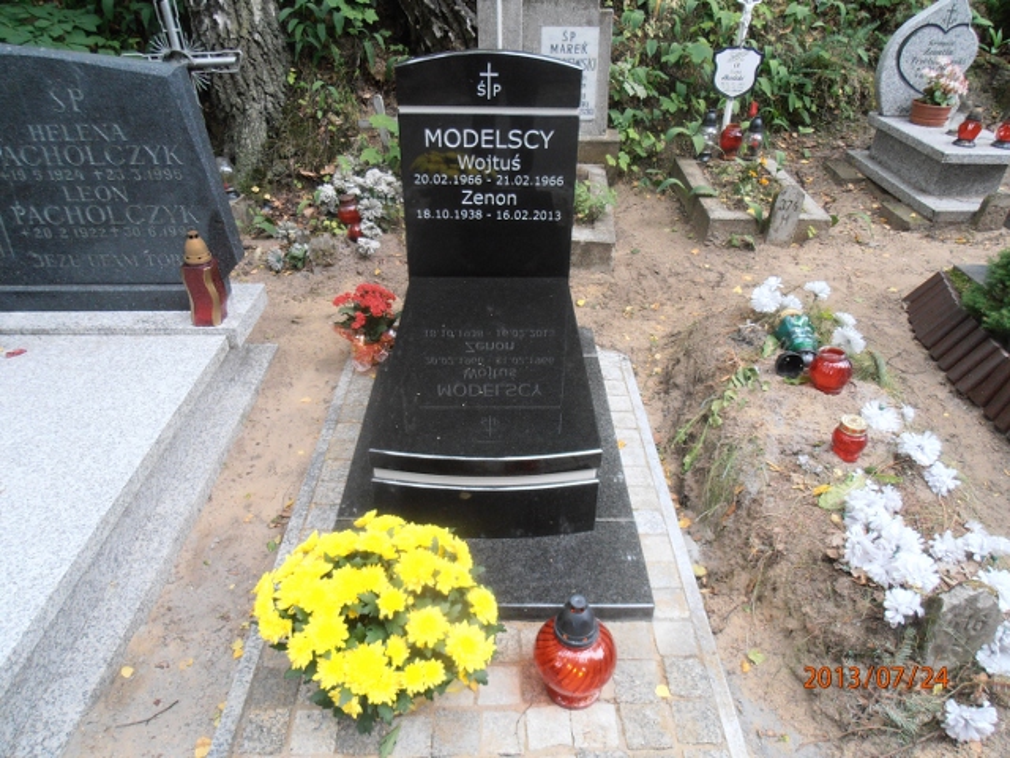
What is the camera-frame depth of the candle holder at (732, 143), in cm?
474.7
